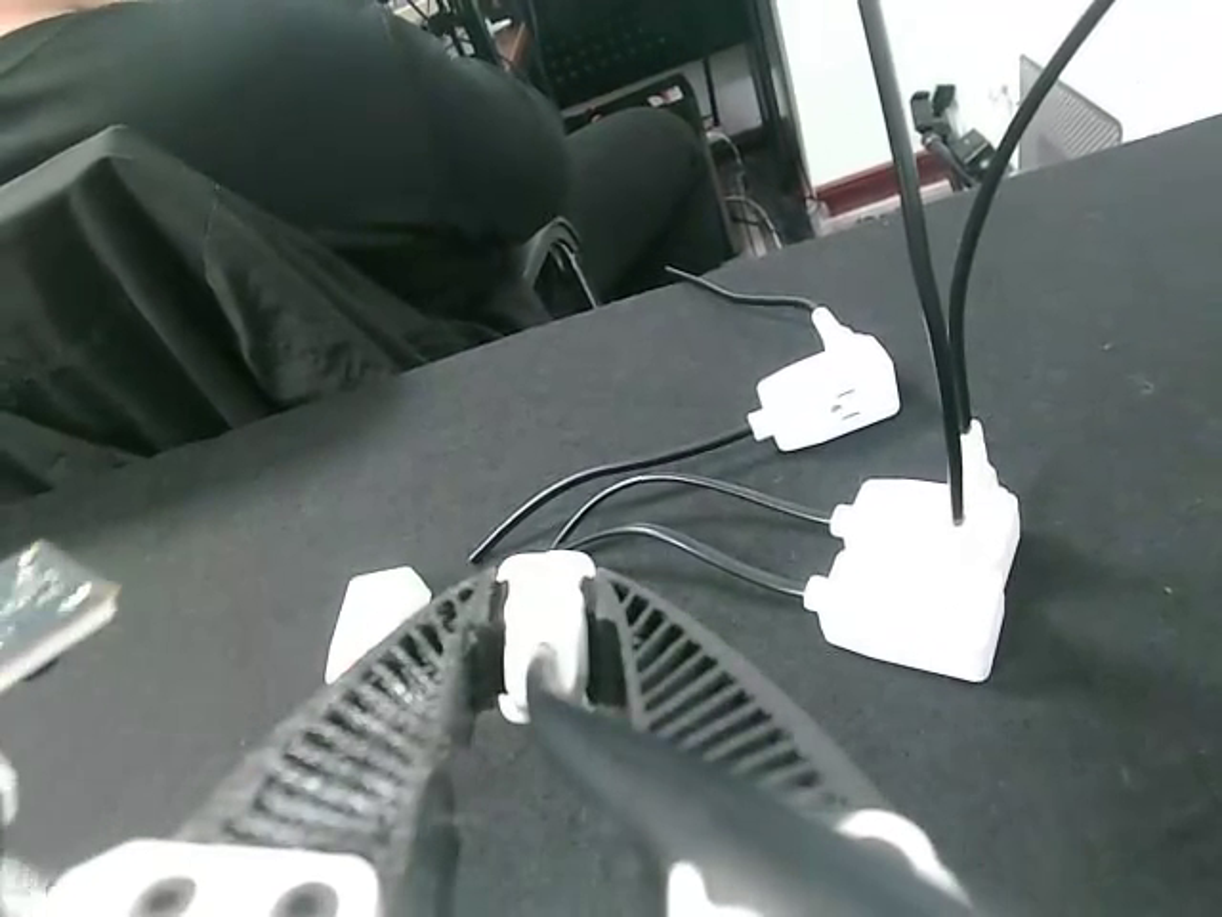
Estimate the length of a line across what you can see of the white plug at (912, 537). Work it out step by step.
Real size ≈ 5.4 cm
Edge pixels: (833, 519), (1012, 561)
Size in pixels = √((1012 - 833)² + (561 - 519)²) = 184 px
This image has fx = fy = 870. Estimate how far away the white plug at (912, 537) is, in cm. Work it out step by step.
Depth = focal length × real size / size in pixels = 870 × 5.4 / 184 = 25.5 cm
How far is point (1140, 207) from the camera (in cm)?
33.7
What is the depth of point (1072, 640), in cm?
24.1
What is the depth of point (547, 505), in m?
0.360
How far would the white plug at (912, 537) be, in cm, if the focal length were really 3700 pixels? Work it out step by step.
Depth = focal length × real size / size in pixels = 3700 × 5.4 / 184 = 108.6 cm
